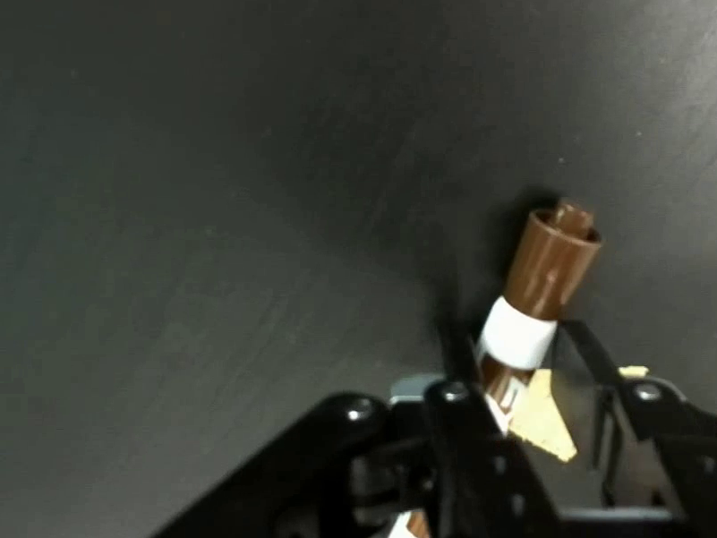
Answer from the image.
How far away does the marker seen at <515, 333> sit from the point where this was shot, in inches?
6.4 inches.
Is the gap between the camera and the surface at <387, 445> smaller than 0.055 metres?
No.
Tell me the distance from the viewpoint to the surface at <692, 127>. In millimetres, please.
154 millimetres.
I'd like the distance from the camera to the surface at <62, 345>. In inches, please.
7.0 inches.
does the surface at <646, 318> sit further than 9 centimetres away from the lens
Yes.
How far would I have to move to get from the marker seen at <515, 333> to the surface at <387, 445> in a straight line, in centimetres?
5.8 centimetres.
